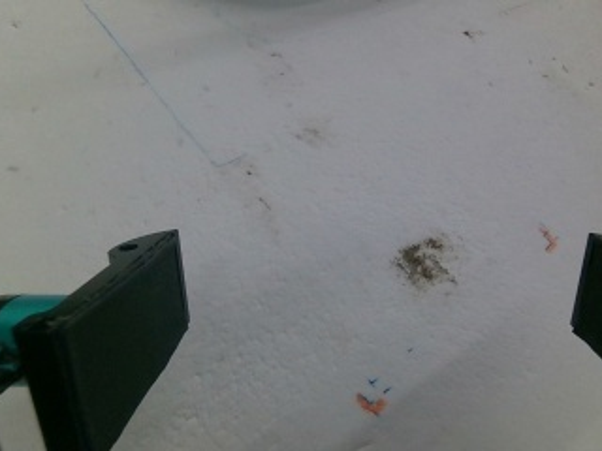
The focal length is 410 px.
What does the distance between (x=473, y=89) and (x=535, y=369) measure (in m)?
0.146

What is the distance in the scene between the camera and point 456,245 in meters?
0.157

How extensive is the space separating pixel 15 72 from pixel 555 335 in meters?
0.249

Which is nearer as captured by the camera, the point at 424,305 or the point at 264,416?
the point at 264,416

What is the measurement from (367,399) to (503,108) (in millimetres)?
164

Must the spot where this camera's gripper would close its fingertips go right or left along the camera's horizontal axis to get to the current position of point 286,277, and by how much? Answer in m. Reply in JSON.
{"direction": "left", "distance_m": 0.025}

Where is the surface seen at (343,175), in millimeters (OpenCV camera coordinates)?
(18, -21, 172)

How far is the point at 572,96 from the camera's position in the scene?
0.704 feet

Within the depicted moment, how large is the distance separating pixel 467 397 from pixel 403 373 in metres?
0.022

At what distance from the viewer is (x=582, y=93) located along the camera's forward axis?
0.217m

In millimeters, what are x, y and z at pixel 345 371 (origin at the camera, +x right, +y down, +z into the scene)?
(14, 47, 129)

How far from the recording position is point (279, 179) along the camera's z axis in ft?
0.556

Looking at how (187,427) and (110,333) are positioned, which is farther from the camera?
(187,427)

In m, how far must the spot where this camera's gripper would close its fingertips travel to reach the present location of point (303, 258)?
0.043

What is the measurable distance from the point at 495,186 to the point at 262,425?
13.5 centimetres

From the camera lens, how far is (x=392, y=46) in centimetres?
22.6

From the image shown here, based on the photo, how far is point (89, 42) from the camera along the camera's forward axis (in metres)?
0.207

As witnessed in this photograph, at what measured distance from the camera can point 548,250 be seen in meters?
0.158

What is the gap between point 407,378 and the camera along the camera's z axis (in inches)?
5.06

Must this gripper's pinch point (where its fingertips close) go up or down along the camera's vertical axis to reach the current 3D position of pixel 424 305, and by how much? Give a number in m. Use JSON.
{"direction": "down", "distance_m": 0.021}

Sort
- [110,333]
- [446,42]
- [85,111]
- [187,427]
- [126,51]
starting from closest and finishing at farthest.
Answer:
[110,333], [187,427], [85,111], [126,51], [446,42]

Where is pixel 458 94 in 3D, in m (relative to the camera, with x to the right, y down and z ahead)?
(0.083, -0.069, 0.207)

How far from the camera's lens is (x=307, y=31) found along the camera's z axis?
22.7 cm

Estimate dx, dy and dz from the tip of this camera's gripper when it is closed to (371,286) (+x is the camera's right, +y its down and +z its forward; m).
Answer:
(0.005, 0.014, 0.033)

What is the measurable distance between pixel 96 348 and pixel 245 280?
81 mm

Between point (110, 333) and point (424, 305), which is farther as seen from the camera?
point (424, 305)

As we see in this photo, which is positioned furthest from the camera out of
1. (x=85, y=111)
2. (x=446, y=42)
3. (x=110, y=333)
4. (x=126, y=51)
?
(x=446, y=42)
